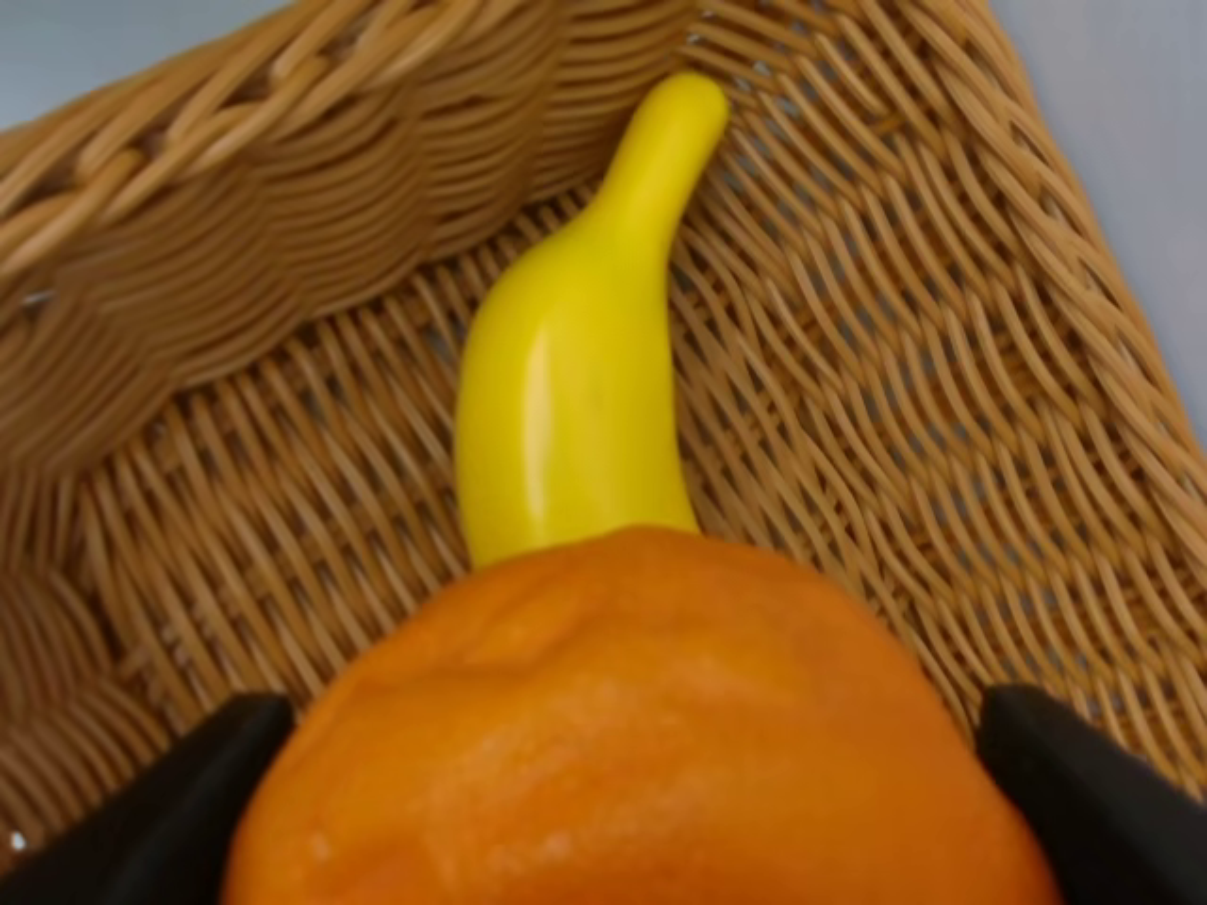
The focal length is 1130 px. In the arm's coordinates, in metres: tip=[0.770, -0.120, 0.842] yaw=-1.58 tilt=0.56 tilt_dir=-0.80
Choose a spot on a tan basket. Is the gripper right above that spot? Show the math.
Tan basket: pixel (257, 236)
Going straight down, the gripper lands at: (411, 624)
Gap right in the picture ≈ -0.031 m
Gap up in the picture ≈ 0.064 m
Picture right, in the arm's axes = (cos(yaw), sin(yaw)) = (cos(-1.58), sin(-1.58)) = (-0.009, -1.000)
Picture up, in the arm's axes = (-sin(yaw), cos(yaw)) = (1.000, -0.009)
Move = gap right * picture right + gap up * picture up = -0.031 * (-0.009, -1.000) + 0.064 * (1.000, -0.009) = (0.064, 0.030) m
New position = tip + move = (0.770, -0.120) + (0.064, 0.030) = (0.834, -0.090) m
Distance to move = sqrt(0.064^2 + 0.030^2) = 0.071 m
Lined up (within 0.02 m)? 0.071 >= 0.02, so no
